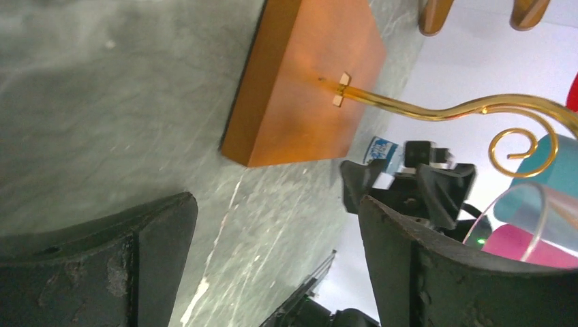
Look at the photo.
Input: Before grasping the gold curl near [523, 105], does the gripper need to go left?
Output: No
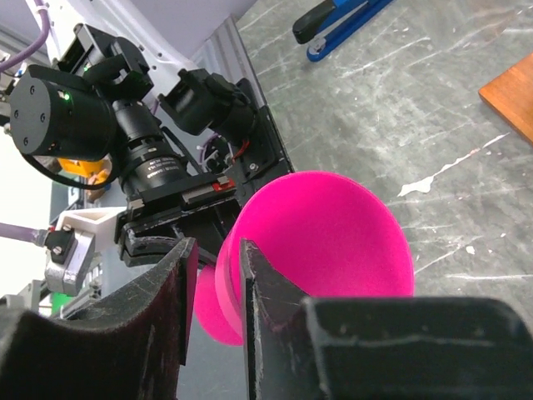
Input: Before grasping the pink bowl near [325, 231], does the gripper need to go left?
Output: No
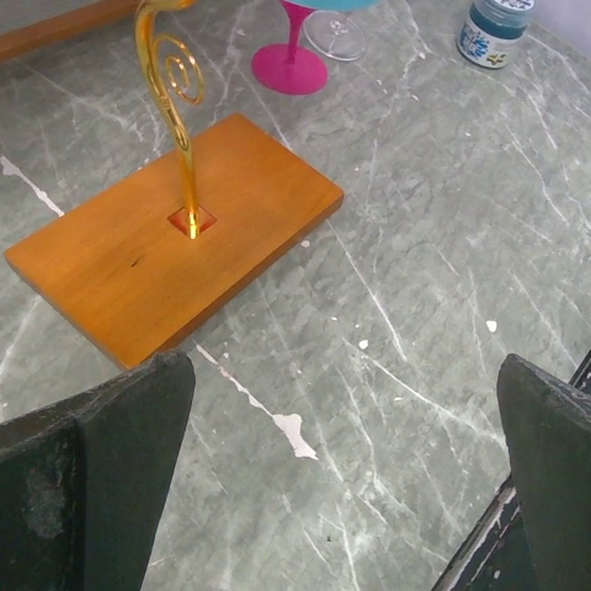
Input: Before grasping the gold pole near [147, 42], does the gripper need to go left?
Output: Yes
